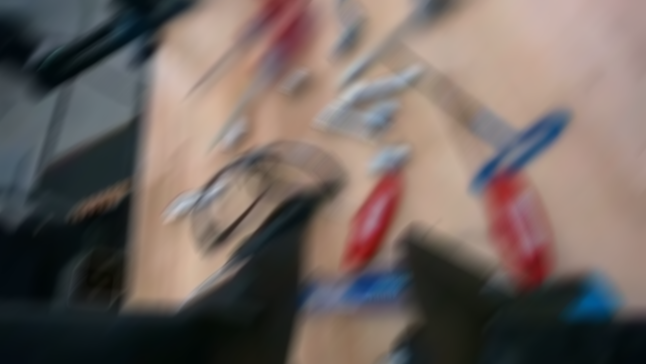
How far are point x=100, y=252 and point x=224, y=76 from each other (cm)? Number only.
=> 25.2
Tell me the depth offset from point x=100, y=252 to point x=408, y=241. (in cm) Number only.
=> -25.5
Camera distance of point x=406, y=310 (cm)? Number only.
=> 23.2
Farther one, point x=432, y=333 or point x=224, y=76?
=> point x=224, y=76
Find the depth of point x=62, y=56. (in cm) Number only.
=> 59.2
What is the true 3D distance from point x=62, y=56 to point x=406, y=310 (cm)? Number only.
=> 72.6
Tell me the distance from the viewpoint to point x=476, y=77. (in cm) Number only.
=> 28.0
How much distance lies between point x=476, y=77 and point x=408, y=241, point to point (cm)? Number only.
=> 23.7
